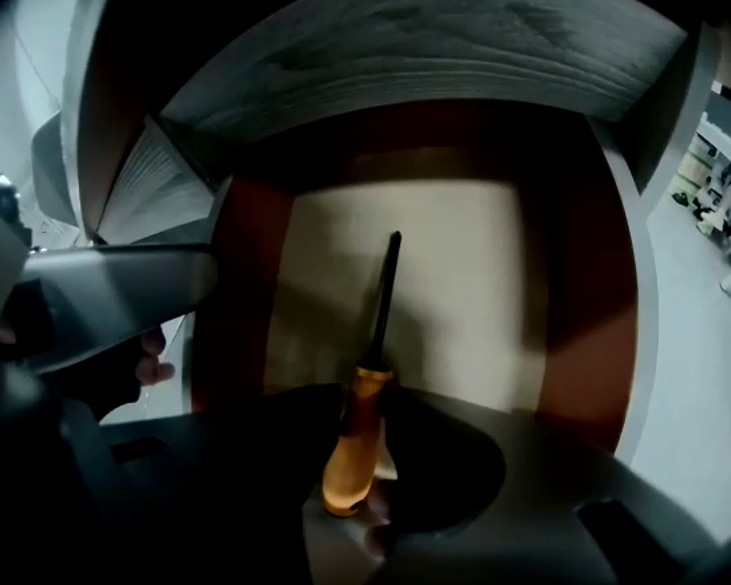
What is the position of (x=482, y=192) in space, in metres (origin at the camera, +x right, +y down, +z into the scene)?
(0.069, -0.059, 0.103)

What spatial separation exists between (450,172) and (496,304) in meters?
0.085

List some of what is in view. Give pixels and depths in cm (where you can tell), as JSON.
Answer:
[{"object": "screwdriver", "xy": [359, 427], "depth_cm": 10.0}, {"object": "open drawer", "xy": [581, 315]}]

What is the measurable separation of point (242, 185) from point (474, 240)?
138 millimetres

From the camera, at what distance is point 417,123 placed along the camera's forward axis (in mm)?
103

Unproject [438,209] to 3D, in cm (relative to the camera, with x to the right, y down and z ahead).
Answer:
(4.3, -4.9, 11.0)

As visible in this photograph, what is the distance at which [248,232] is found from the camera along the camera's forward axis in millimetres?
112

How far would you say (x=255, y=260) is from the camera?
11.9 centimetres

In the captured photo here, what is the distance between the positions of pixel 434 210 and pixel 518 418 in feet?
0.408

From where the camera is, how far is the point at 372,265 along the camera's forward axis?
0.118 metres

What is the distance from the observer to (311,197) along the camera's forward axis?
0.142 m

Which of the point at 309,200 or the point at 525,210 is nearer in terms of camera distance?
the point at 525,210

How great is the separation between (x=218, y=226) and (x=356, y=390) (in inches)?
4.57

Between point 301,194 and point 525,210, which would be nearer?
point 525,210

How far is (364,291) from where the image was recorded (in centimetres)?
11.7

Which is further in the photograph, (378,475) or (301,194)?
(301,194)

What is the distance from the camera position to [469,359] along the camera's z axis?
3.71 inches

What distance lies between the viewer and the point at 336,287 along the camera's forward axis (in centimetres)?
12.3
